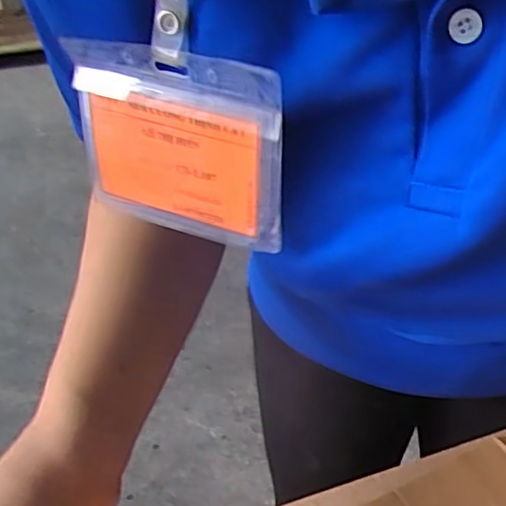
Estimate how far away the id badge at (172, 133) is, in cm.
25.6
